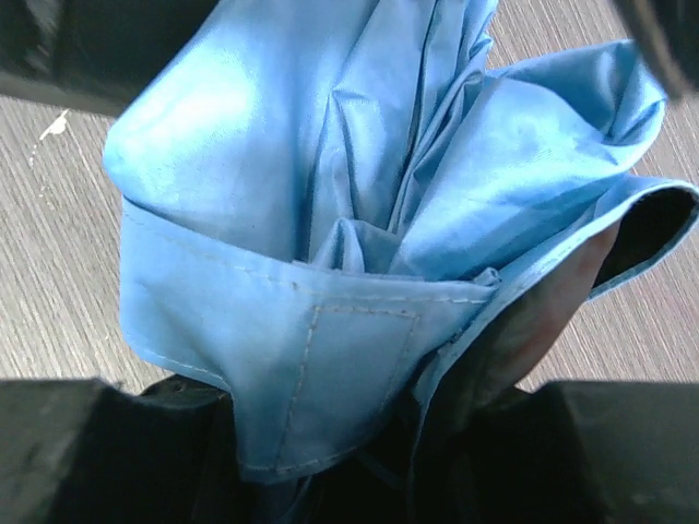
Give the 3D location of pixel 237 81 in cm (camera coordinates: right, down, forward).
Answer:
(-1.8, -2.9, 6.9)

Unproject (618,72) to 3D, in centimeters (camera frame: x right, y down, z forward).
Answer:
(4.8, -3.4, 7.5)

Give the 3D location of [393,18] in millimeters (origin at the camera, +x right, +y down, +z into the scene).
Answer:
(8, -45, 79)

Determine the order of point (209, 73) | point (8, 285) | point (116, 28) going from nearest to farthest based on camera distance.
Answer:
point (209, 73) < point (116, 28) < point (8, 285)

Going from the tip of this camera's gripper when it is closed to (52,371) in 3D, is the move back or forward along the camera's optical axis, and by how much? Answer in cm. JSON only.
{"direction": "forward", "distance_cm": 4.1}

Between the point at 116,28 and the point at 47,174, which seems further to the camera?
the point at 47,174

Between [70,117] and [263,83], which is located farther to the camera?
[70,117]

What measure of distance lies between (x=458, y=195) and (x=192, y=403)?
0.168 feet

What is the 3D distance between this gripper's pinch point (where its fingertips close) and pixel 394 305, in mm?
88

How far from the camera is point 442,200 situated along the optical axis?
6.9cm

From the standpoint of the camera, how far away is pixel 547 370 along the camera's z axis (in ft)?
0.881

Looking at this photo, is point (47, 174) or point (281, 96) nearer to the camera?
point (281, 96)

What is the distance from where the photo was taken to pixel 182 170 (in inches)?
2.62

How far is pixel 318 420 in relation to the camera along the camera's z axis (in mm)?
70

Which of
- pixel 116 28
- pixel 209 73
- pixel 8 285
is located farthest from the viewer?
pixel 8 285

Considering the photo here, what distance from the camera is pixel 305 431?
0.229ft

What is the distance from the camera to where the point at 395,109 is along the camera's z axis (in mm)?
79

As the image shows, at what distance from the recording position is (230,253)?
0.212 ft

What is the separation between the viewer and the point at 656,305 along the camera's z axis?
30.2cm

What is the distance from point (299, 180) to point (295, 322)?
0.084 ft

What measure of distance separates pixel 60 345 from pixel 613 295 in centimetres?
32.8

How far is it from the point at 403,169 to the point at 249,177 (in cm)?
2.8

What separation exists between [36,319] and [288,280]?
18.7cm

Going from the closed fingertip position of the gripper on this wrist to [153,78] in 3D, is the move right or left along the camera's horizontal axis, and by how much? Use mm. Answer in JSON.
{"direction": "left", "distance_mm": 42}

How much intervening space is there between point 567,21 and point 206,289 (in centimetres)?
35.2

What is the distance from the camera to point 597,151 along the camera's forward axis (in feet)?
0.234

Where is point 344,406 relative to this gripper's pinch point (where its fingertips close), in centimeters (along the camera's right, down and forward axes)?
(0.2, 0.6, -8.0)
